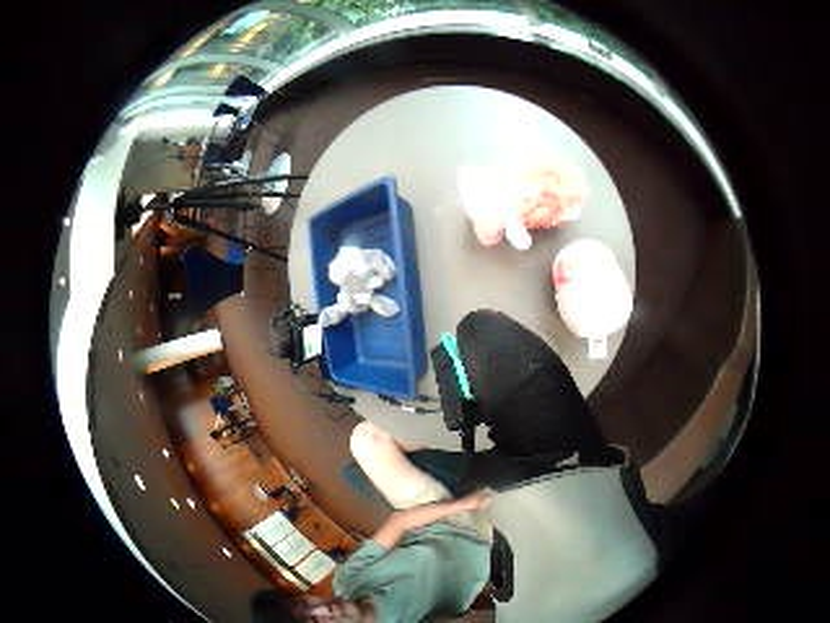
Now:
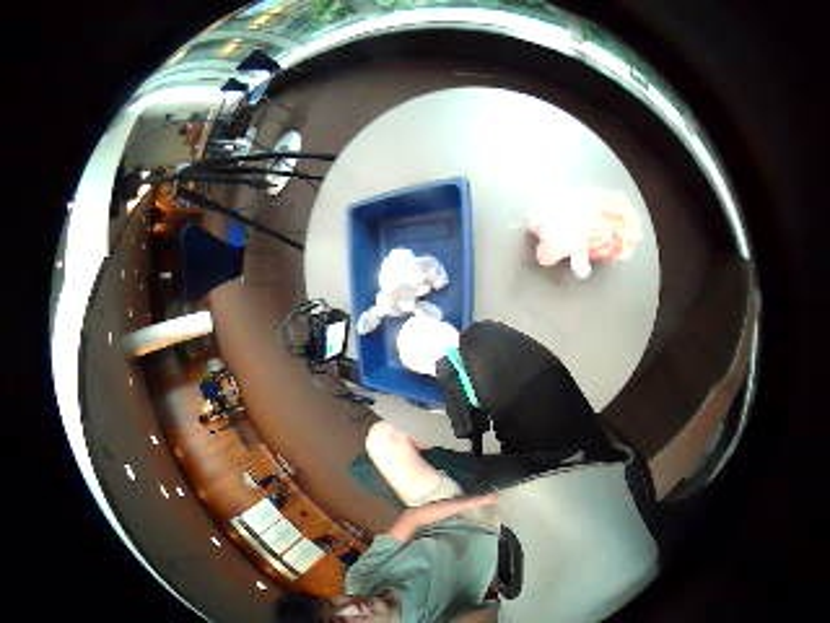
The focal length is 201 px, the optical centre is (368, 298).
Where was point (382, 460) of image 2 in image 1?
[366, 462]
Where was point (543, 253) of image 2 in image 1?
[480, 229]
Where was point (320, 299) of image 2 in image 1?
[296, 305]
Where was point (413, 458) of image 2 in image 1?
[397, 459]
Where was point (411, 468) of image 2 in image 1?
[395, 469]
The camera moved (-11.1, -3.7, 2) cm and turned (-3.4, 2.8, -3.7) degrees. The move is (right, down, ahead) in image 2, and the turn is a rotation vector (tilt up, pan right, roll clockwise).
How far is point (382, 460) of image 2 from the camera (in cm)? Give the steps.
In image 1: (366, 462)
Lens distortion: too large to triangulate
Depth by eye ~ 51.2 cm
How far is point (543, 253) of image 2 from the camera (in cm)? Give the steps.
In image 1: (480, 229)
Lens distortion: too large to triangulate
Depth by eye ~ 22.5 cm
